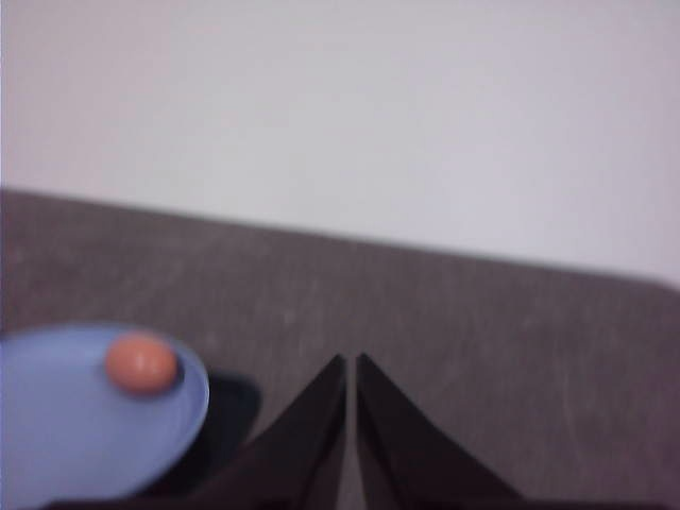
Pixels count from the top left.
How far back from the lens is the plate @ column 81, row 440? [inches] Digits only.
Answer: 12.9
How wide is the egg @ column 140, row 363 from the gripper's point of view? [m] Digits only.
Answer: 0.054
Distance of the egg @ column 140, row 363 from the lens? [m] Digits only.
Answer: 0.355
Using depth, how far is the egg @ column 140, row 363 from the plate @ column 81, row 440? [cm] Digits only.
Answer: 6.0
